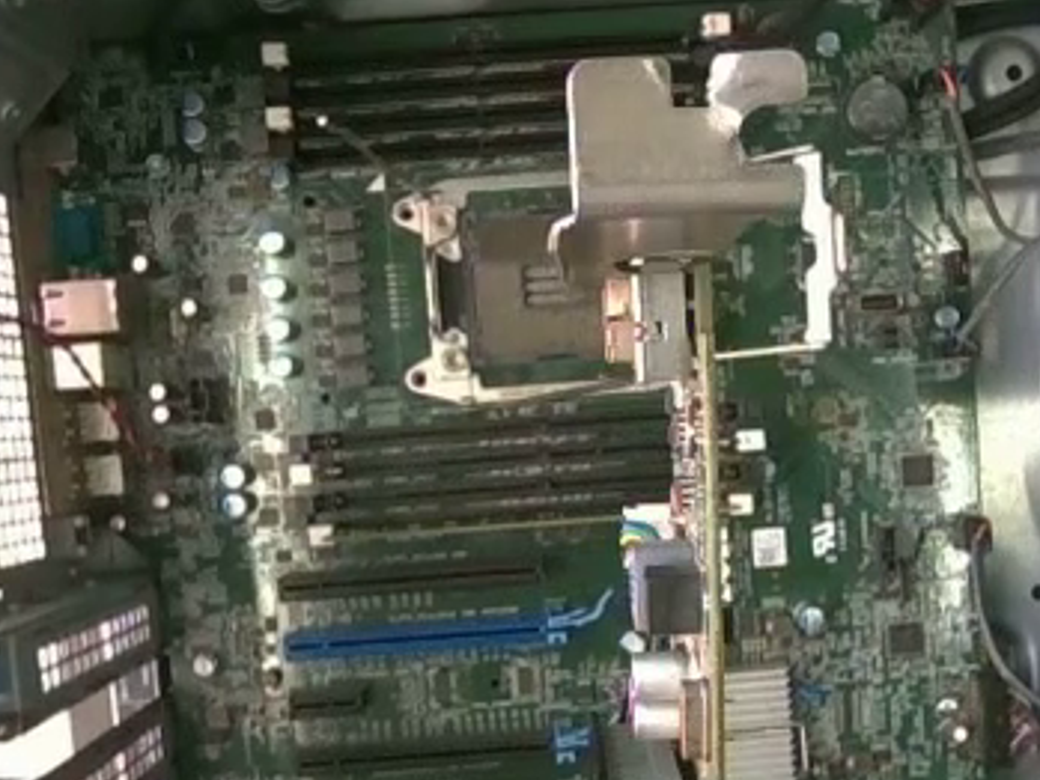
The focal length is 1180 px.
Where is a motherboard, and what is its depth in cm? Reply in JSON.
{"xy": [403, 480], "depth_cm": 39.9}
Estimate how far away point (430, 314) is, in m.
0.392
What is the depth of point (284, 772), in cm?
40.8
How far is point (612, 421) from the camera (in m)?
0.399
